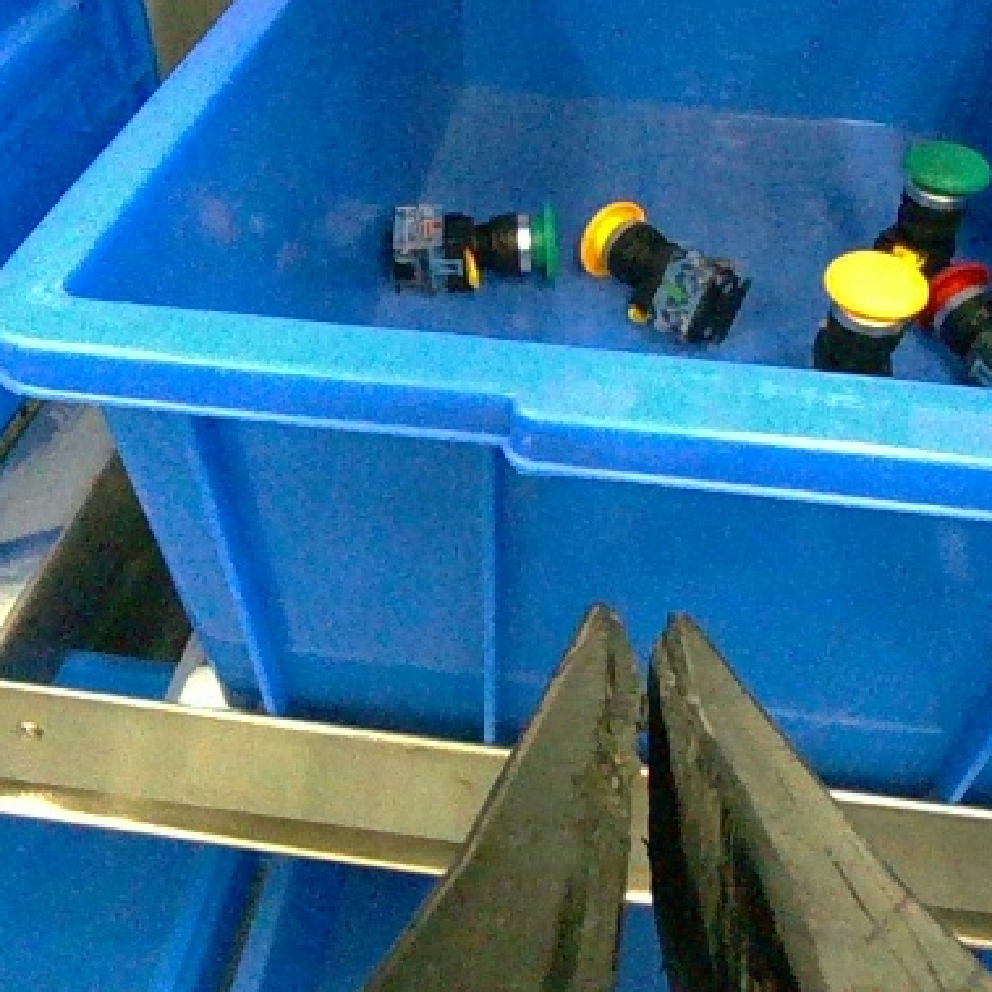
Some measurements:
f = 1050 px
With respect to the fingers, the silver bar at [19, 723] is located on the left.
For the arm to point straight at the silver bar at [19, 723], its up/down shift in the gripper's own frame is 6.5 in down.
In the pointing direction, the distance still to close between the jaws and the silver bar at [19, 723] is 5.6 in.
